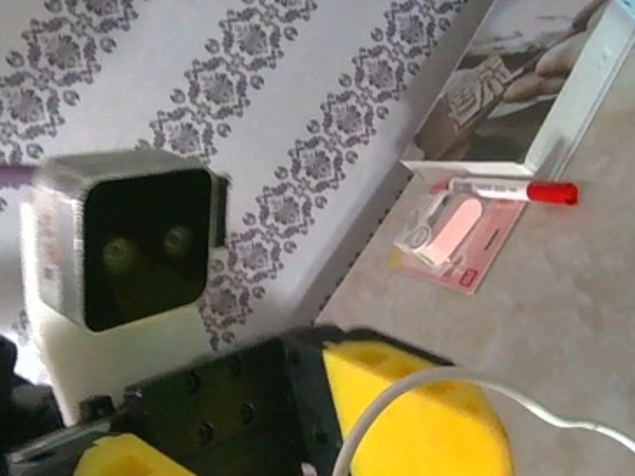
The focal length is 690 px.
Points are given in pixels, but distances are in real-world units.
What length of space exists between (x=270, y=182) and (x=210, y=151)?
2.82 inches

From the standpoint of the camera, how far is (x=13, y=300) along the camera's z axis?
66.4 centimetres

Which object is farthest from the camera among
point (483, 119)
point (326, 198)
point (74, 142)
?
point (326, 198)

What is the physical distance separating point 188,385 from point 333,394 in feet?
0.14

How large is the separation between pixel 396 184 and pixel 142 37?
29.5 cm

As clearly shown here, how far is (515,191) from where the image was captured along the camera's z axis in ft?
1.78

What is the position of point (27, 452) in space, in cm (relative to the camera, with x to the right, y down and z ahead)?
(-7.1, 5.3, 16.7)

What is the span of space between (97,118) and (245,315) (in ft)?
0.84

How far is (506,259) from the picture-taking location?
0.53 metres

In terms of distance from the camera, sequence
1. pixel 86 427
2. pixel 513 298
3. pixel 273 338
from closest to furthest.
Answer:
pixel 86 427 < pixel 273 338 < pixel 513 298

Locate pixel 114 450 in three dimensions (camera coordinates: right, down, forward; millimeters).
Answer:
(-45, 47, 151)

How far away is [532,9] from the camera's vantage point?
2.059 ft

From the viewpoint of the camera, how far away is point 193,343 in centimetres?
21.7

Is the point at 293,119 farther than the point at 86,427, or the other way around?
the point at 293,119

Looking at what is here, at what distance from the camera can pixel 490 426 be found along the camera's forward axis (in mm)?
167

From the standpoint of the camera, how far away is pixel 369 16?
0.73 metres

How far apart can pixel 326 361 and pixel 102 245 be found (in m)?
0.07

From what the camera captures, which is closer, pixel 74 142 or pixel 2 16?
pixel 2 16

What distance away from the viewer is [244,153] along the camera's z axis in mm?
716

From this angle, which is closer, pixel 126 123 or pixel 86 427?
pixel 86 427

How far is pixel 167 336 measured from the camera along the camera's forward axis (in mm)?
210

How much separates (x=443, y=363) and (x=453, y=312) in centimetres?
35.5

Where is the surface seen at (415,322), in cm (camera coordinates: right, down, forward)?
(8.2, 7.2, 57.7)
